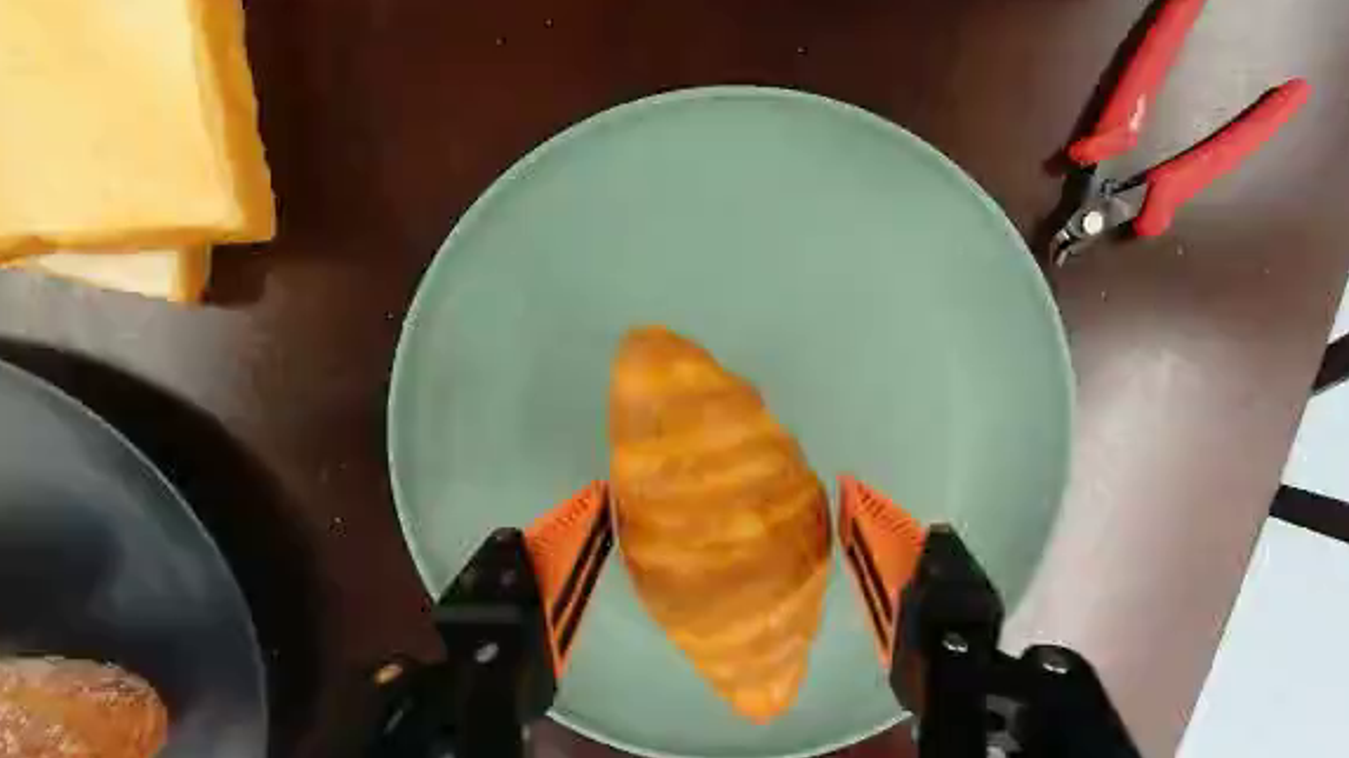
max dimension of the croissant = 0.11 metres
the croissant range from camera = 0.16 metres
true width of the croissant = 0.06 metres
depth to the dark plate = 0.22 metres
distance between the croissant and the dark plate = 0.24 metres
